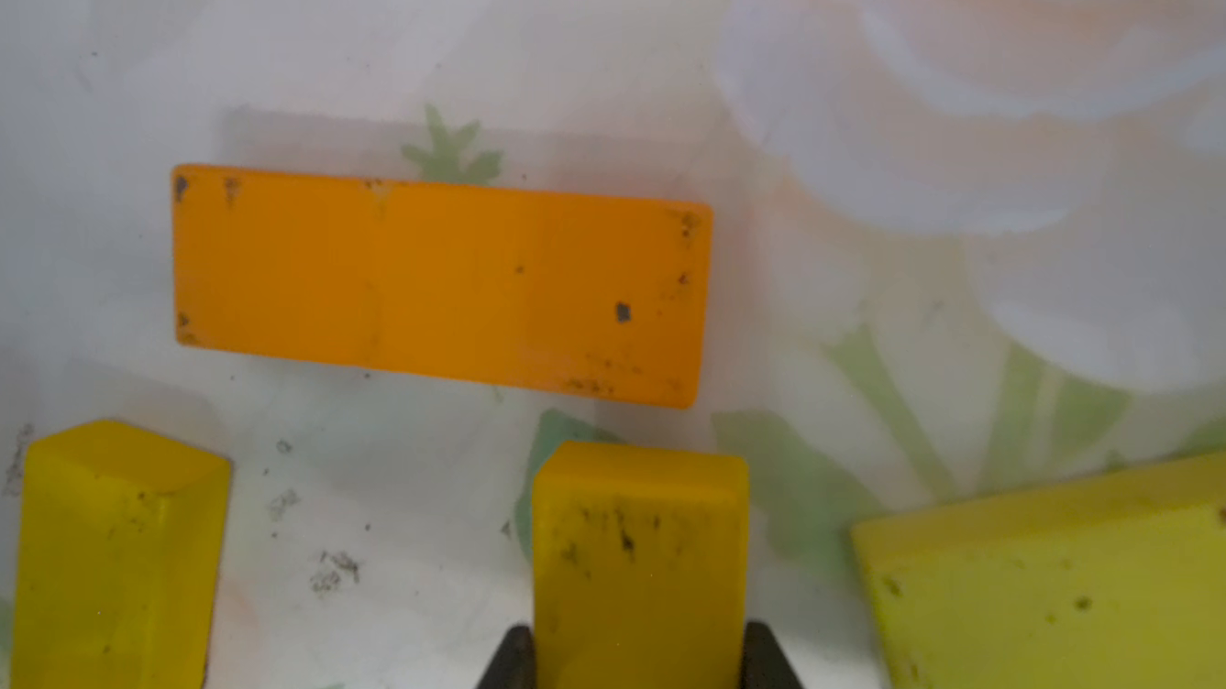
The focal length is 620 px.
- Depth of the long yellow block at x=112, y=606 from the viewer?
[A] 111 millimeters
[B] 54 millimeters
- [A] 111 millimeters
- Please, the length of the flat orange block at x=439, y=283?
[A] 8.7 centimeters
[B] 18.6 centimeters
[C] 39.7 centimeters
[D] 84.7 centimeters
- [A] 8.7 centimeters
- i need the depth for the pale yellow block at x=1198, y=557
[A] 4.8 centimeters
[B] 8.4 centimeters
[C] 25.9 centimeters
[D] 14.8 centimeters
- [B] 8.4 centimeters
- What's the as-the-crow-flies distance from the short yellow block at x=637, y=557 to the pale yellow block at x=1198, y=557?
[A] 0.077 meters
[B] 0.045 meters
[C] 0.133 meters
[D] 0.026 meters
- [A] 0.077 meters
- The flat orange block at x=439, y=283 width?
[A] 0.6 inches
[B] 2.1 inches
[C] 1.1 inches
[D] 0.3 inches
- [C] 1.1 inches
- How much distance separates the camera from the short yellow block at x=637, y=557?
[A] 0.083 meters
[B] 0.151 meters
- [A] 0.083 meters
